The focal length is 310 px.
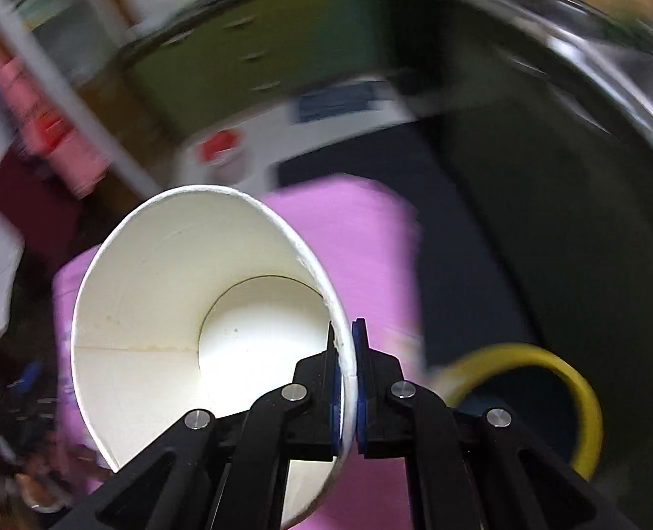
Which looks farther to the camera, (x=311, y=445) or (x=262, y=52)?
(x=262, y=52)

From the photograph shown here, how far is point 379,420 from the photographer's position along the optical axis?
0.230 ft

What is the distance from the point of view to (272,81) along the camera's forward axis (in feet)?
5.052

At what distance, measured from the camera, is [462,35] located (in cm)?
50.6

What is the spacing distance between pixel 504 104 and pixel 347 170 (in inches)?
33.62

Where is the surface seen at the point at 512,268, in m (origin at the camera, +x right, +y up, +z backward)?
(0.551, -0.014, -0.794)

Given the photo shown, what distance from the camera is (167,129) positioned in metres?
1.602

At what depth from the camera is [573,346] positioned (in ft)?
1.789

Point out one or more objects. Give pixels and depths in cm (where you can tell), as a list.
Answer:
- white paper cup (169,308): 16.4 cm
- yellow-rimmed bin (564,373)
- pink cloth (364,247): 34.1 cm

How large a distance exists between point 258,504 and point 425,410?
0.045 meters

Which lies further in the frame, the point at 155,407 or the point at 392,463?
the point at 392,463

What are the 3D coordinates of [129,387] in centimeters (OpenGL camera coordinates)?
(-11.4, -7.0, -14.0)

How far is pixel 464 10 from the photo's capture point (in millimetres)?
439

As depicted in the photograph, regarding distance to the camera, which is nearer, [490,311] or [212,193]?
[212,193]

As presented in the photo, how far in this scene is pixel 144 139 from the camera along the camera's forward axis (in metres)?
1.456

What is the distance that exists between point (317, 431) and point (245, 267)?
0.381 ft

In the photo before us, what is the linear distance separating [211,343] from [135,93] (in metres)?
1.830

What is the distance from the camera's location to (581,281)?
1.520ft
